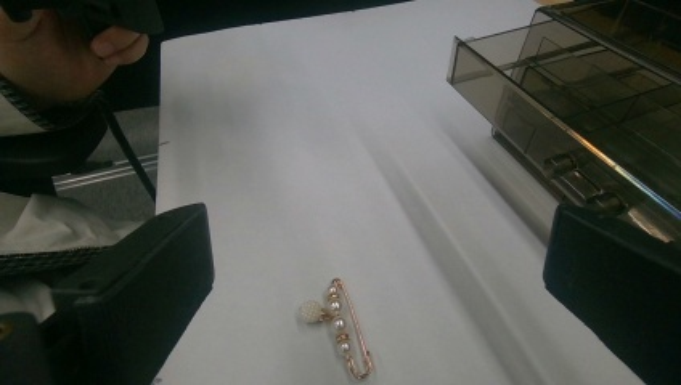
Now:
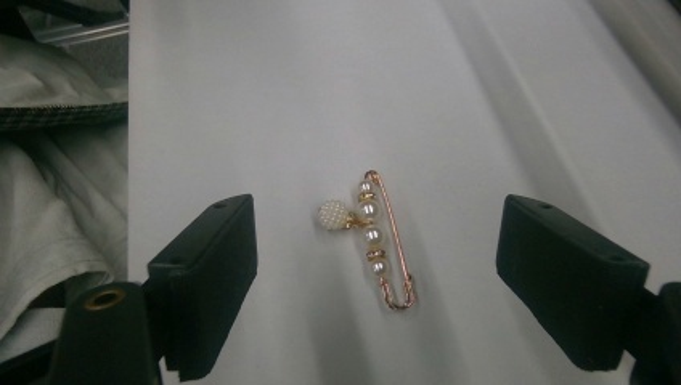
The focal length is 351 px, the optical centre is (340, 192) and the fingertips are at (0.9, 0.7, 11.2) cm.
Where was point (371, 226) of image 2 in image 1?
[338, 317]
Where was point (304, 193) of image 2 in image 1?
[288, 297]
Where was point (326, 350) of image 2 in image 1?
out of view
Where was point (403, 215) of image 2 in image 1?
[362, 309]
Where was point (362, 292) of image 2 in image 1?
[333, 368]
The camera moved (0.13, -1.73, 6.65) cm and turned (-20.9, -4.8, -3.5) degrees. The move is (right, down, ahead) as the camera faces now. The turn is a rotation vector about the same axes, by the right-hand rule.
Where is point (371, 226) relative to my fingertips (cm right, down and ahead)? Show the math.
In image 1: (338, 317)
Lens distortion: small
With the camera's turn undone = (338, 317) rotated by (20.9, 4.8, 3.5) degrees = (364, 185)
Parallax in y = 185 - 226 = -41 px
Pixels from centre = 185 - 192 = -7 px
Depth = (focal length * move down - pixels from centre * move ahead) / parallax = (351 * (-1.73) - (-7) * 6.65) / (-41) = (-607.23 - (-46.55)) / (-41) = -560.68 / (-41) = 13.7 cm
Right of the camera = (x - centre x) * depth / focal length = (371 - 340) * 13.7 / 351 = 1.2 cm
Down from the camera = (y - centre y) * depth / focal length = (226 - 192) * 13.7 / 351 = 1.3 cm
From the fingertips = (right, down, depth) - fingertips = (1.2, 1.3, 13.7) - (0.9, 0.7, 11.2) = (0.3, 0.6, 2.5) cm
Would the fingertips close on that exact spot? no
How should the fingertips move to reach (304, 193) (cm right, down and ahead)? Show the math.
In image 1: (288, 297)
Lens distortion: small, but the point shifts too little to triangulate reliably
Depth by eye ~ 15.1 cm
Right of the camera = (x - centre x) * depth / focal length = (304 - 340) * 15.1 / 351 = -1.5 cm
Down from the camera = (y - centre y) * depth / focal length = (193 - 192) * 15.1 / 351 = 0.0 cm
From the fingertips = (right, down, depth) - fingertips = (-1.5, 0.0, 15.1) - (0.9, 0.7, 11.2) = (-2.4, -0.7, 3.9) cm
Would the fingertips close on that exact spot? no
